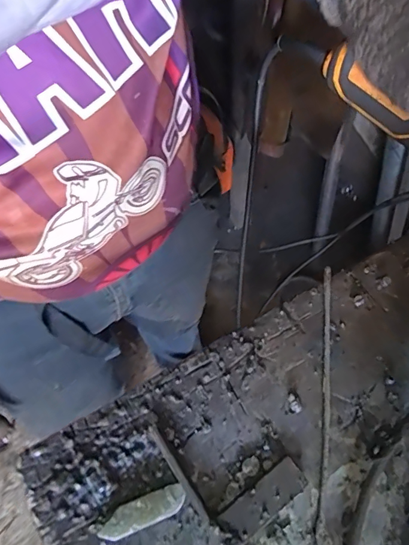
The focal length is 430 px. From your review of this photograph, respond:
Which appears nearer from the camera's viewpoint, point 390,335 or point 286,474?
point 286,474

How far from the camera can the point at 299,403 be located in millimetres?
222

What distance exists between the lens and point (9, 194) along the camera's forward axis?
228 mm

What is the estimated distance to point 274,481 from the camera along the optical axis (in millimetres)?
203

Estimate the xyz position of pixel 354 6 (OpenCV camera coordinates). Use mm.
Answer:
(70, -124, 189)

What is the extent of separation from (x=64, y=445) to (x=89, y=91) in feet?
0.577

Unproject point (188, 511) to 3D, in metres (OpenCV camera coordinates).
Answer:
(-0.007, 0.110, 0.202)

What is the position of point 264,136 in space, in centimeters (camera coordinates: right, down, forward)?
(12.5, -28.0, 85.6)

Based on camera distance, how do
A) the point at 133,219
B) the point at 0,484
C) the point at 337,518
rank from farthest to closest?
the point at 0,484 → the point at 133,219 → the point at 337,518

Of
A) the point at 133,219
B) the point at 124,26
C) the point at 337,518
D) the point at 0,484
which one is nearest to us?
the point at 337,518

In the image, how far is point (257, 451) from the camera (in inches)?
8.37

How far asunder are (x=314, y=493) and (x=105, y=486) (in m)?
0.098

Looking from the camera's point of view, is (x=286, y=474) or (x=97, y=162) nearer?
(x=286, y=474)

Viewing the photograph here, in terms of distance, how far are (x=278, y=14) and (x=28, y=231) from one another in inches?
23.84

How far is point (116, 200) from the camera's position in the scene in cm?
25.6

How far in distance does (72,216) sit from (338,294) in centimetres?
16.2

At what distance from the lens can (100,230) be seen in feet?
0.865

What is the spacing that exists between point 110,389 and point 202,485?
44.9 centimetres

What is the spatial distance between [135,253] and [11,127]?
0.441 feet

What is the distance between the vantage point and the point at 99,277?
315 mm

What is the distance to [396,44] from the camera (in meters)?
0.172

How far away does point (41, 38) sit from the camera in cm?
20.0

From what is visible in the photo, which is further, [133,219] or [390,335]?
[133,219]
